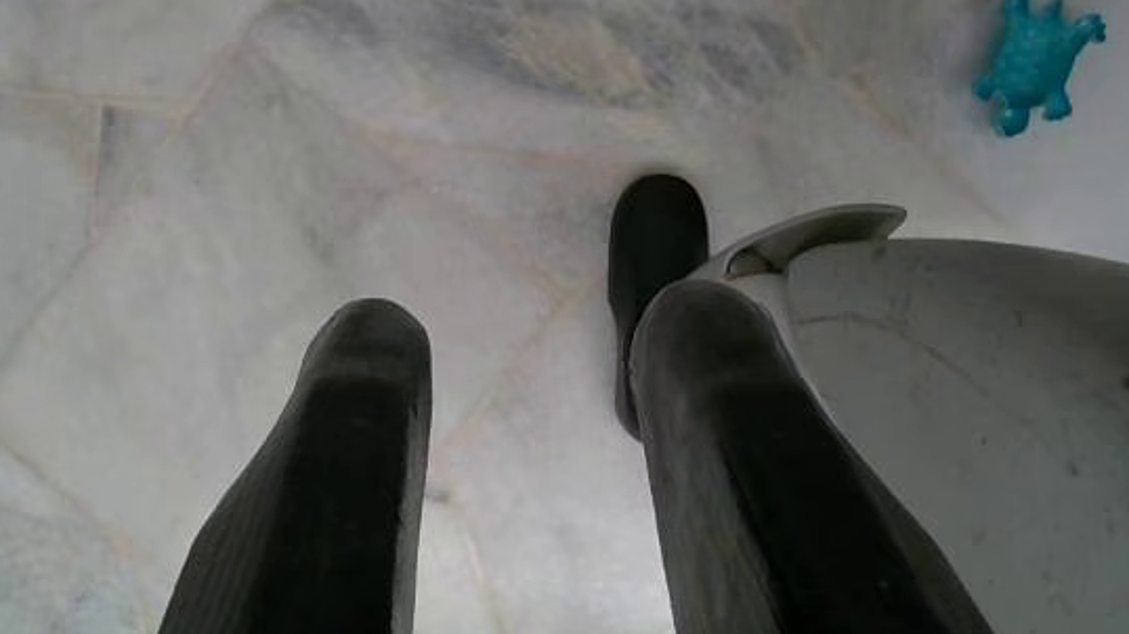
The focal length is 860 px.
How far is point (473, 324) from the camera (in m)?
0.65
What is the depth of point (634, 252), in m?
0.61
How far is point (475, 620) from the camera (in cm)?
66.8
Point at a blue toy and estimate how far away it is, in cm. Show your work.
Pixel: (1039, 45)
Edge pixels: (1016, 133), (1061, 0)
Apparent size = sqrt((1061 - 1016)^2 + (133 - 0)^2) = 140 px
Real size: about 9.7 cm
Distance from the camera = focal length * real size / apparent size = 860 * 9.7 / 140 = 59.6 cm
